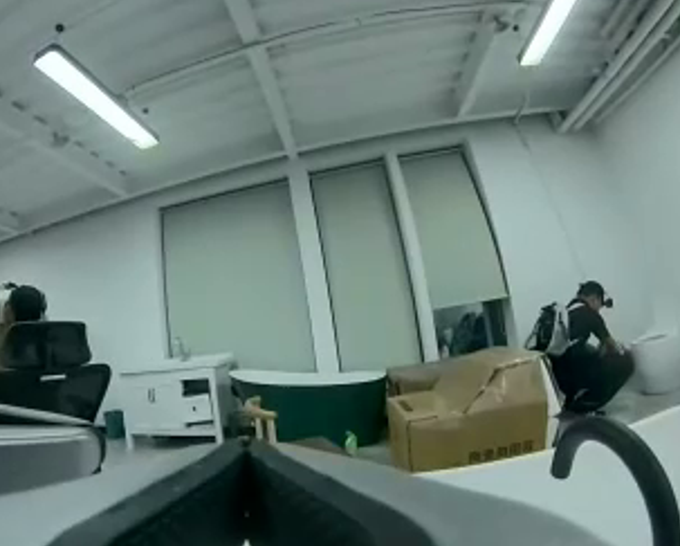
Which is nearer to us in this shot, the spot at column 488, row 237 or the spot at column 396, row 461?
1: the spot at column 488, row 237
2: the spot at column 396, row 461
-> 2: the spot at column 396, row 461
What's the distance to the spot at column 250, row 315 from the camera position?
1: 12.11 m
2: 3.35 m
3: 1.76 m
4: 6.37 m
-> 2: 3.35 m
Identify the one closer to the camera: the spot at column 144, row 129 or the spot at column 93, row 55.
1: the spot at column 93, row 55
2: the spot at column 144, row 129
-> 1: the spot at column 93, row 55
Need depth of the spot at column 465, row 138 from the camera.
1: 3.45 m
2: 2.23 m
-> 1: 3.45 m
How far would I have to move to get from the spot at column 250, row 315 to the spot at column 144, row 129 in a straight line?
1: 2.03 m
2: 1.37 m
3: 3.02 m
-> 1: 2.03 m
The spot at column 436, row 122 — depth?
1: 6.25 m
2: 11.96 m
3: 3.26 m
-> 3: 3.26 m
